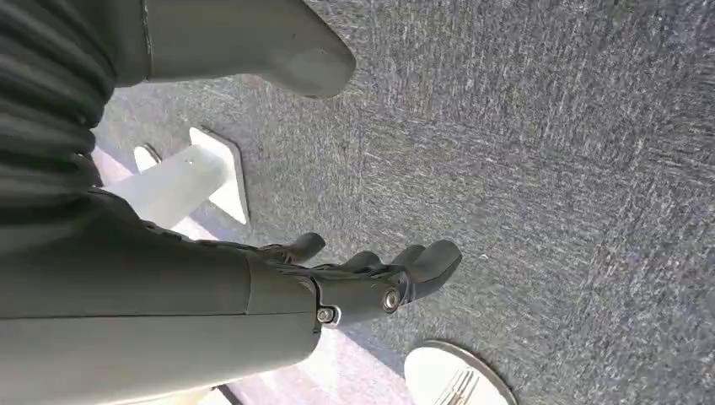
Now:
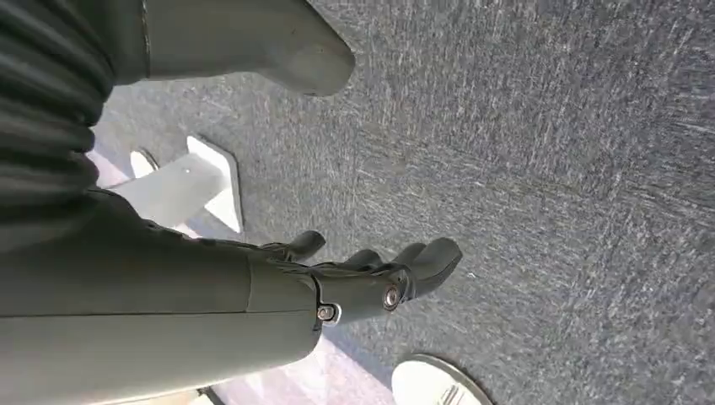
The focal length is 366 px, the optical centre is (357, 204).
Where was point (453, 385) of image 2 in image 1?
[467, 370]
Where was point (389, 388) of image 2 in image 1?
[401, 376]
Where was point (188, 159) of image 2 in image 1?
[191, 150]
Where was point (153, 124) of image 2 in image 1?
[155, 118]
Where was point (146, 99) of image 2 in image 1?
[147, 93]
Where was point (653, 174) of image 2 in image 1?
[678, 139]
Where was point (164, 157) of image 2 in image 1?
[168, 150]
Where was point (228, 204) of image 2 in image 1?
[233, 195]
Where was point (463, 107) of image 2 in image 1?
[472, 79]
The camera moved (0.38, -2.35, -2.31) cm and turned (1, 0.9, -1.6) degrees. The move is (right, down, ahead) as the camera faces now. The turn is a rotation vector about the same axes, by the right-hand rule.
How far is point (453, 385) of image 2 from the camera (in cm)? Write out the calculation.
Match in image 1: (467, 370)
Lens distortion: small
Without the rotation = (467, 370) rotated by (-1, -0.9, 1.6) degrees = (457, 380)
Disparity in y = 380 - 385 = -5 px, too small to triangulate
Depth by eye: about 90.1 cm
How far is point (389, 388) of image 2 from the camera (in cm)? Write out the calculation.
Match in image 1: (401, 376)
Lens distortion: small
Without the rotation = (401, 376) rotated by (-1, -0.9, 1.6) degrees = (391, 385)
Disparity in y = 385 - 388 = -3 px, too small to triangulate
Depth by eye: about 117.1 cm
